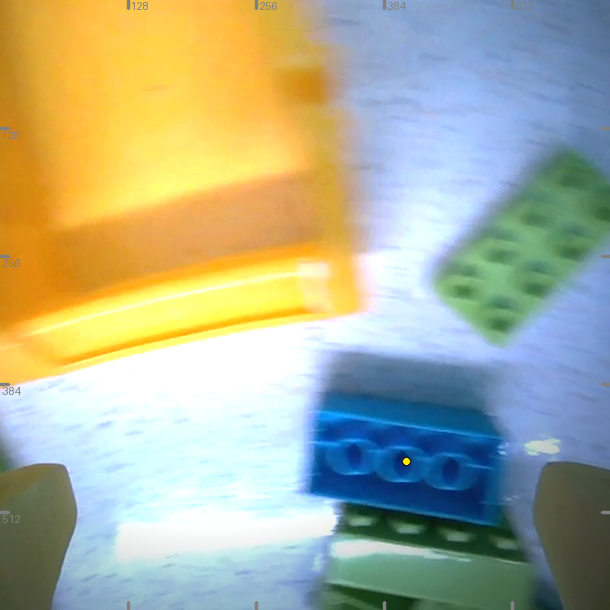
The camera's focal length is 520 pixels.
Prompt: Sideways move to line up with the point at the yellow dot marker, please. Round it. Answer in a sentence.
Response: Centering the tool tip on the point at the yellow dot marker calls for a sideways translation of 4 centimetres to the right.

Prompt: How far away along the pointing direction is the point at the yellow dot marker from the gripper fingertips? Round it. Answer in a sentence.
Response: The fingertips would draw level with the point at the yellow dot marker after a forward move of 6 centimetres.

